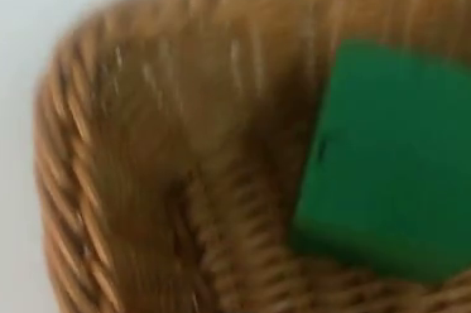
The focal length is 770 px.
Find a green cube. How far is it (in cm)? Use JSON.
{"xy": [397, 200], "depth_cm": 19.8}
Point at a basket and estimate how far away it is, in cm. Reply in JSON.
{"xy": [177, 101], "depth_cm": 23.2}
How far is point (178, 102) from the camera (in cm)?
23.3
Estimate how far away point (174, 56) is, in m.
0.22
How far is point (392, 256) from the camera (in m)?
0.21
